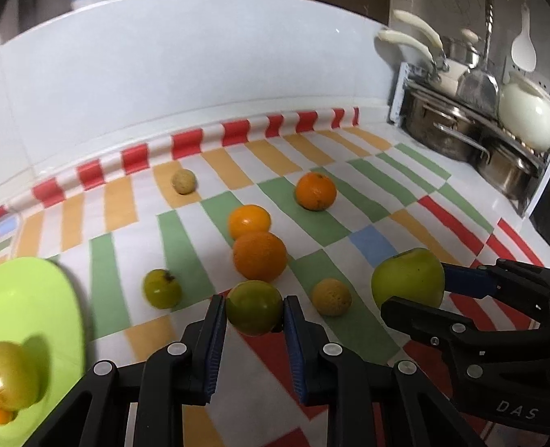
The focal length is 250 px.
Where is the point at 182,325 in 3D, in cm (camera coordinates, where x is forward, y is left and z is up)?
(15.6, 6.4, -7.1)

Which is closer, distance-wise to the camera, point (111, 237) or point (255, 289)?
point (255, 289)

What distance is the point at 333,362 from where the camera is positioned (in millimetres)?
69

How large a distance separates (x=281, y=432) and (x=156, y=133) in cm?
35.6

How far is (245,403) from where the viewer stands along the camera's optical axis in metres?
0.121

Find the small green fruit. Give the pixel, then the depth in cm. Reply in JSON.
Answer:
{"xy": [253, 307], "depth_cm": 11.3}

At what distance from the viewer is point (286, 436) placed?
10.6cm

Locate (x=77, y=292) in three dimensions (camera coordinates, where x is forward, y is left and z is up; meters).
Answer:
(0.159, 0.168, -0.057)

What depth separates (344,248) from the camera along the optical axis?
0.223 metres

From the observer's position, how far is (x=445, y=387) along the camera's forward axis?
0.124 metres

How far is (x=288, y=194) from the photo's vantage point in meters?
0.279

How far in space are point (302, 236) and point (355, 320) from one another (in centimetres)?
9.2

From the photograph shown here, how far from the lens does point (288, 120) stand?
38.8cm

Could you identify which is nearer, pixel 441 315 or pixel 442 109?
pixel 441 315

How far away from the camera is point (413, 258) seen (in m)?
0.130

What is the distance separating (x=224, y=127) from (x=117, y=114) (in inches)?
6.00

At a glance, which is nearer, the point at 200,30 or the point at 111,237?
the point at 111,237

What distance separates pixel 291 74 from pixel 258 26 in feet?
0.346
